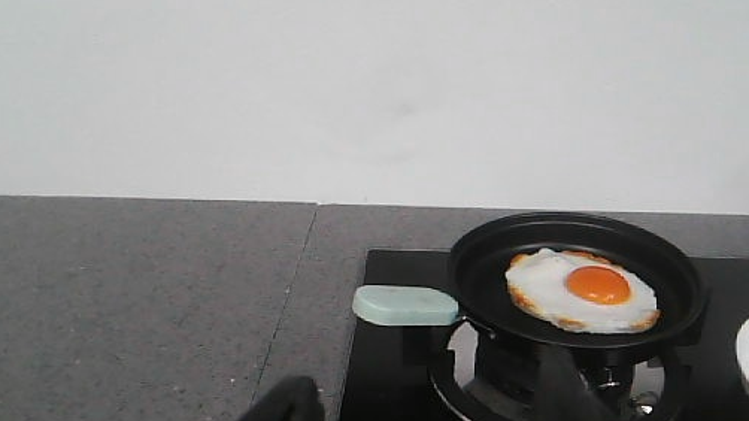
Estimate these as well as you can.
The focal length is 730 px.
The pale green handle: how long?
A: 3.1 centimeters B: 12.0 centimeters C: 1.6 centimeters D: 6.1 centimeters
D
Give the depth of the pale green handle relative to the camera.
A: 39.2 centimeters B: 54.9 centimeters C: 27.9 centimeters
A
